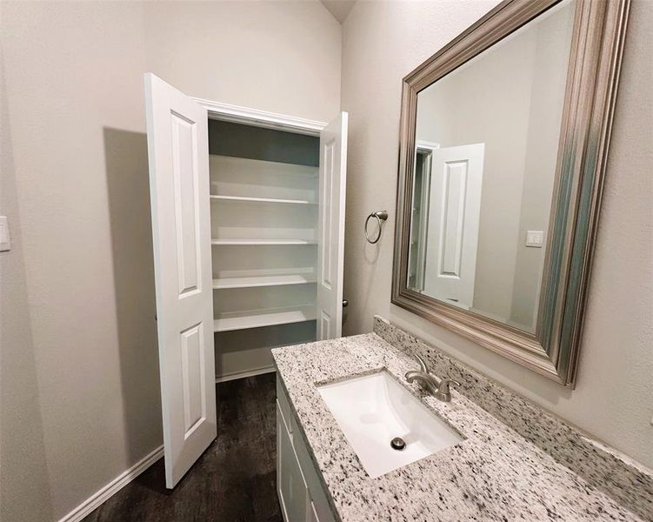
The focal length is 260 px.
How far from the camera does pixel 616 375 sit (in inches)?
22.0

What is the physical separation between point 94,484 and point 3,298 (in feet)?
3.39

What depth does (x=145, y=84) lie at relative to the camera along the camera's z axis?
3.53 ft

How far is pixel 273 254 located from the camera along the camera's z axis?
7.77 feet

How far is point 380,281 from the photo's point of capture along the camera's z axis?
4.60 feet

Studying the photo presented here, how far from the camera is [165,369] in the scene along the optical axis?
1230 mm

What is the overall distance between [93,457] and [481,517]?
1701 millimetres

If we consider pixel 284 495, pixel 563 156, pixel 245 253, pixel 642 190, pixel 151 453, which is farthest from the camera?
pixel 245 253

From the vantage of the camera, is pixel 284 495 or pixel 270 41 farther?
pixel 270 41

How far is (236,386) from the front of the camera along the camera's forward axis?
2.29 m

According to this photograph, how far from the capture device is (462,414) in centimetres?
79

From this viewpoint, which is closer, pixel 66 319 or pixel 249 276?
pixel 66 319

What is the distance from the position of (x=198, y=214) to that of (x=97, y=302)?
630 millimetres

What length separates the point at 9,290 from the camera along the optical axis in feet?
3.07

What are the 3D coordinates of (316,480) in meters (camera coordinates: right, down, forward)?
(-0.03, 0.60, 0.70)

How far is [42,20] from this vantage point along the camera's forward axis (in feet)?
3.22

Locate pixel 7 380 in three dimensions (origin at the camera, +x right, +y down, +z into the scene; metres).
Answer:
(-1.15, 0.43, 0.93)

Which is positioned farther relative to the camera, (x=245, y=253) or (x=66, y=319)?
(x=245, y=253)

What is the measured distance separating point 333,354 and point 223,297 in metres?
1.49

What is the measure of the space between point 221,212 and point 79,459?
1.66m

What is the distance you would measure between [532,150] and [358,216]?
971 millimetres

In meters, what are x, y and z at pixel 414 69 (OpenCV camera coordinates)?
(0.38, -0.83, 1.11)

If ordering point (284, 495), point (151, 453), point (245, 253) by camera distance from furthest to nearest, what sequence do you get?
point (245, 253) > point (151, 453) > point (284, 495)
